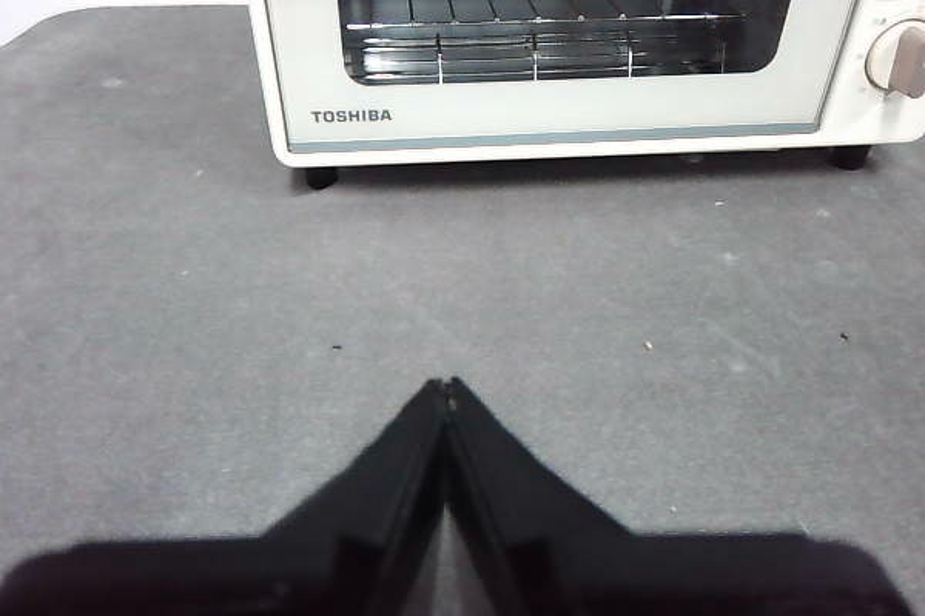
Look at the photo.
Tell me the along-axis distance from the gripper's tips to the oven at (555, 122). Roughly 274 millimeters
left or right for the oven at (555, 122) Right
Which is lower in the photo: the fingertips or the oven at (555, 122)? The fingertips
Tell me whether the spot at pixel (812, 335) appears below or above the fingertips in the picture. Above
